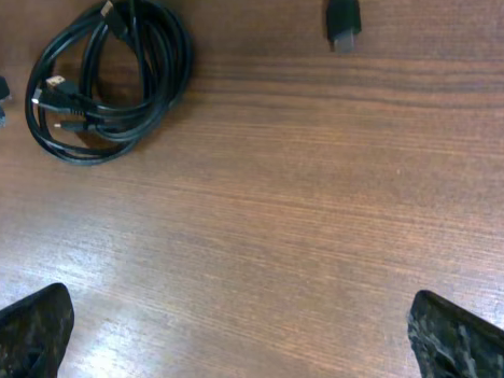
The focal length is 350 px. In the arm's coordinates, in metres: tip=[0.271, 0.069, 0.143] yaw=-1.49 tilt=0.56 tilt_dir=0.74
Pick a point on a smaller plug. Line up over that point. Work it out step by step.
Smaller plug: pixel (344, 16)
Spot straight below the gripper: (325, 235)
Offset right in the image ≈ 0.013 m
Offset up in the image ≈ 0.141 m
Image right, in the arm's axes = (cos(yaw), sin(yaw)) = (cos(-1.49), sin(-1.49)) = (0.081, -0.997)
Image up, in the arm's axes = (-sin(yaw), cos(yaw)) = (0.997, 0.081)
Move = offset right * image right + offset up * image up = 0.013 * (0.081, -0.997) + 0.141 * (0.997, 0.081) = (0.142, -0.002) m
Goal = tip + move = (0.271, 0.069) + (0.142, -0.002) = (0.413, 0.067) m
Distance to move = sqrt(0.142^2 + (-0.002)^2) = 0.142 m
Lined up to begin with (within 0.02 m)? 0.142 >= 0.02, so no
